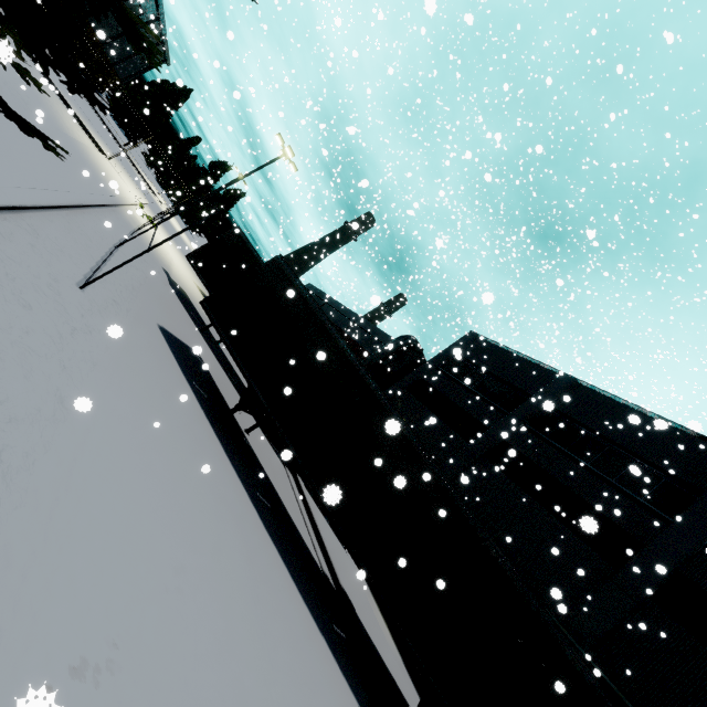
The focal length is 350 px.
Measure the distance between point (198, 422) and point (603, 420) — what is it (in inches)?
735

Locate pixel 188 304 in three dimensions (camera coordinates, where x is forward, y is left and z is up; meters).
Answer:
(17.25, 8.06, 2.40)

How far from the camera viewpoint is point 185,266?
83.6 feet

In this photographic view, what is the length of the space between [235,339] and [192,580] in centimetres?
649

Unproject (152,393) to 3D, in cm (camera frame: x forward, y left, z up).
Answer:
(713, 404, -81)

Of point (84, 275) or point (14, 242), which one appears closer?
point (14, 242)

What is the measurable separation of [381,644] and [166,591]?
8971 millimetres

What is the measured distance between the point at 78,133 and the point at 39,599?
23.0 meters

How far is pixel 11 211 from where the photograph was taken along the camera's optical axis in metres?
6.10

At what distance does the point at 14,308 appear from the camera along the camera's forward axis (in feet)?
14.9

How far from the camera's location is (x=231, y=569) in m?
5.74

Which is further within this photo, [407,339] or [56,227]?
[407,339]

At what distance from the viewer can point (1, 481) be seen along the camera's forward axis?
3000mm

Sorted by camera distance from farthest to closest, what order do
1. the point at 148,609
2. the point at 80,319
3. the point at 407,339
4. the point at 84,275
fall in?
the point at 407,339 > the point at 84,275 > the point at 80,319 > the point at 148,609

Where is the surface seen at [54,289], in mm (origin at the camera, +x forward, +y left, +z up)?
(5789, 4894, 1040)

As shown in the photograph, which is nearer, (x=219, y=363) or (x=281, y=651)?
(x=281, y=651)

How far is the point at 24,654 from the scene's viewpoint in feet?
8.15

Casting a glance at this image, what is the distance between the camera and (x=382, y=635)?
11.1m

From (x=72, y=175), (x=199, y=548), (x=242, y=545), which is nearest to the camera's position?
(x=199, y=548)

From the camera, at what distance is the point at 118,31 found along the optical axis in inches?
2202

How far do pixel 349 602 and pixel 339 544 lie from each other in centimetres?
401

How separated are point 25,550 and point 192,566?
2.39 m

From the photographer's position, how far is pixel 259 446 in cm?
1264
